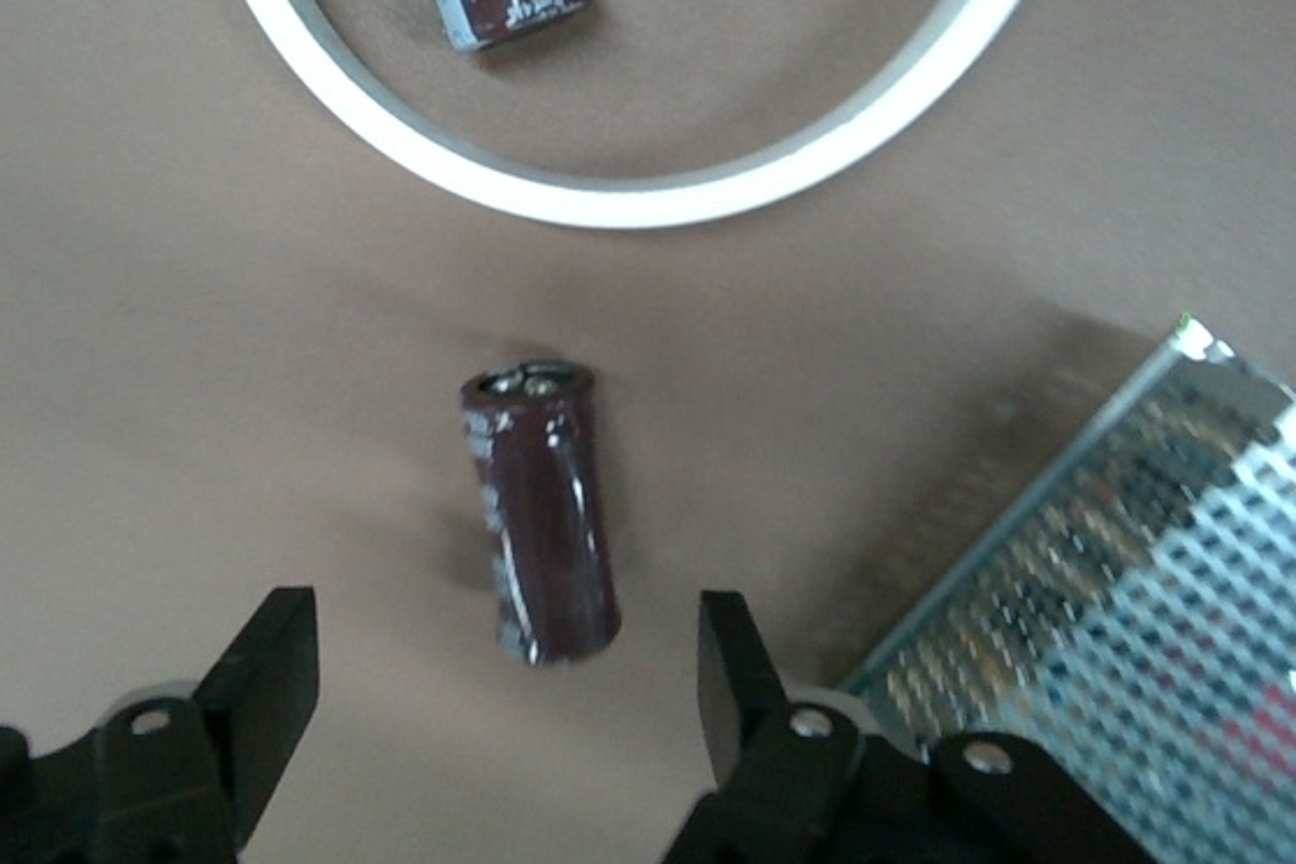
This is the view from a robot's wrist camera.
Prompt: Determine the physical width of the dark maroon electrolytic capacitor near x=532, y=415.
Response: 2.4 centimeters

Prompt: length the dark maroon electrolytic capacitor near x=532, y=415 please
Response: 6.5 centimeters

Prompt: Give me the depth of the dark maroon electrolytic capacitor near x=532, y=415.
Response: 18.7 centimeters

